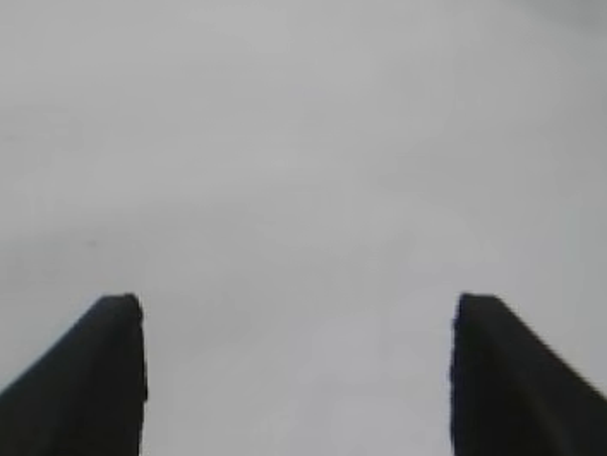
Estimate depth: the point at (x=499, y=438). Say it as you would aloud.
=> Ten centimetres
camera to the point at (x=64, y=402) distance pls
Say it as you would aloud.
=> Nine centimetres
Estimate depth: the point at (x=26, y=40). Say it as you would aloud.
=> Thirty-nine centimetres
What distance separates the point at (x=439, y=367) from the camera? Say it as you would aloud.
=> Thirty-four centimetres
